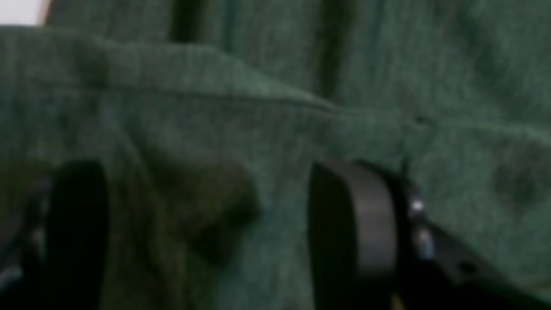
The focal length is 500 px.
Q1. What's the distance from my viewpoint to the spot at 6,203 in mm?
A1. around 112 millimeters

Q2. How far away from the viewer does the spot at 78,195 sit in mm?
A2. around 90 millimeters

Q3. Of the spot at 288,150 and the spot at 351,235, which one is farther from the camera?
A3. the spot at 288,150

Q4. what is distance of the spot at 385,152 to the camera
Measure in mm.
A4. around 139 millimeters

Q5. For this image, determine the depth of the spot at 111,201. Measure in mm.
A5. around 120 millimeters

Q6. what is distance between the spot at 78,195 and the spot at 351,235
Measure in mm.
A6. around 50 millimeters

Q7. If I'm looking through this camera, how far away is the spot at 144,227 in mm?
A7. around 122 millimeters

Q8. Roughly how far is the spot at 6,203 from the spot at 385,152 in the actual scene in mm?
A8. around 98 millimeters

